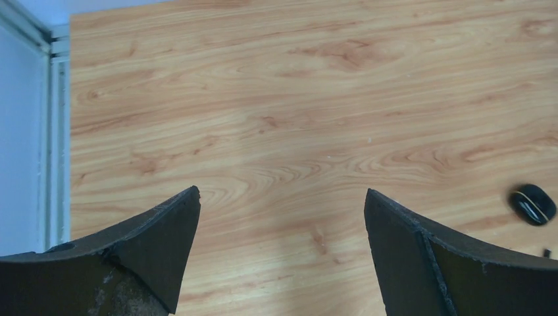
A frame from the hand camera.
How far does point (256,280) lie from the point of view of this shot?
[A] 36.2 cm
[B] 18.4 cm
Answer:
[A]
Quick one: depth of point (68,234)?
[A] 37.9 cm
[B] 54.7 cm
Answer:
[A]
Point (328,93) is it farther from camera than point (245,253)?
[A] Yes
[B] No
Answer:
[A]
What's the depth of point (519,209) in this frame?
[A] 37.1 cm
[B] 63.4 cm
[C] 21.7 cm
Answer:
[A]
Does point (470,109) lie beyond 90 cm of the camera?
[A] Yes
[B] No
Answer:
[B]
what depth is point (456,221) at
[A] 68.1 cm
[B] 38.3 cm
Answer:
[B]
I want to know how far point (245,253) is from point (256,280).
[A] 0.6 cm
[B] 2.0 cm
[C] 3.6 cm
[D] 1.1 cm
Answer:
[C]
